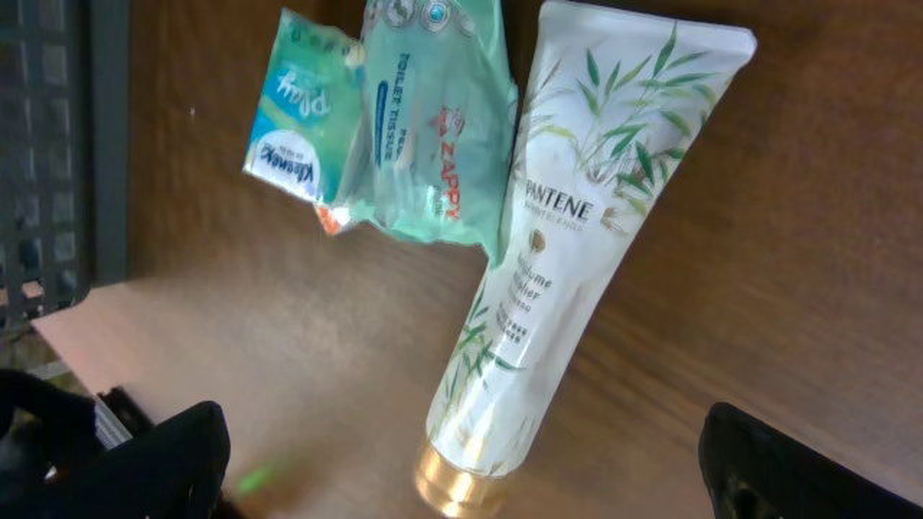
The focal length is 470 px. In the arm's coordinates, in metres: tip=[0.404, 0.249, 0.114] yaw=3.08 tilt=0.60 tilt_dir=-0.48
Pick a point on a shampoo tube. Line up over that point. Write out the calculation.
Shampoo tube: pixel (579, 274)
Going straight down, the gripper lands at: (598, 307)
Gap right in the picture ≈ -0.005 m
Gap up in the picture ≈ 0.015 m
Picture right, in the arm's axes = (cos(yaw), sin(yaw)) = (cos(3.08), sin(3.08)) = (-0.998, 0.062)
Picture up, in the arm's axes = (-sin(yaw), cos(yaw)) = (-0.062, -0.998)
Move = gap right × picture right + gap up × picture up = -0.005 × (-0.998, 0.062) + 0.015 × (-0.062, -0.998) = (0.004, -0.015) m
Goal = tip + move = (0.404, 0.249) + (0.004, -0.015) = (0.408, 0.234) m
Distance to move = √(0.004² + (-0.015)²) = 0.016 m
Already lined up (within 0.02 m)? 0.016 < 0.02, so yes
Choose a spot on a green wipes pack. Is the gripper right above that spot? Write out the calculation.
Green wipes pack: pixel (431, 130)
Going straight down, the gripper lands at: (598, 307)
Gap right in the picture ≈ -0.062 m
Gap up in the picture ≈ 0.066 m
Picture right, in the arm's axes = (cos(yaw), sin(yaw)) = (cos(3.08), sin(3.08)) = (-0.998, 0.062)
Picture up, in the arm's axes = (-sin(yaw), cos(yaw)) = (-0.062, -0.998)
Move = gap right × picture right + gap up × picture up = -0.062 × (-0.998, 0.062) + 0.066 × (-0.062, -0.998) = (0.058, -0.070) m
Goal = tip + move = (0.404, 0.249) + (0.058, -0.070) = (0.462, 0.179) m
Distance to move = √(0.058² + (-0.070)²) = 0.091 m
Lined up (within 0.02 m)? 0.091 ≥ 0.02, so no
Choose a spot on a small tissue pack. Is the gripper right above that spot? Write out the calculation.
Small tissue pack: pixel (296, 123)
Going straight down, the gripper lands at: (598, 307)
Gap right in the picture ≈ -0.131 m
Gap up in the picture ≈ 0.071 m
Picture right, in the arm's axes = (cos(yaw), sin(yaw)) = (cos(3.08), sin(3.08)) = (-0.998, 0.062)
Picture up, in the arm's axes = (-sin(yaw), cos(yaw)) = (-0.062, -0.998)
Move = gap right × picture right + gap up × picture up = -0.131 × (-0.998, 0.062) + 0.071 × (-0.062, -0.998) = (0.126, -0.079) m
Goal = tip + move = (0.404, 0.249) + (0.126, -0.079) = (0.530, 0.170) m
Distance to move = √(0.126² + (-0.079)²) = 0.149 m
Lined up (within 0.02 m)? 0.149 ≥ 0.02, so no
